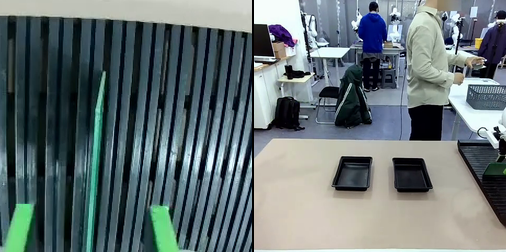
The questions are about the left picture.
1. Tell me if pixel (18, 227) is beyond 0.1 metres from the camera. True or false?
True.
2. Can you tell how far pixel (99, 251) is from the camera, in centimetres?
22.3 centimetres.
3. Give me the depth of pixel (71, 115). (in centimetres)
19.5 centimetres.
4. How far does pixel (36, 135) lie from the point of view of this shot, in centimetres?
18.8 centimetres.
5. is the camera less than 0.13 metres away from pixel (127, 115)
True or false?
False.
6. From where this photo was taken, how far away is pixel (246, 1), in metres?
0.223 metres.
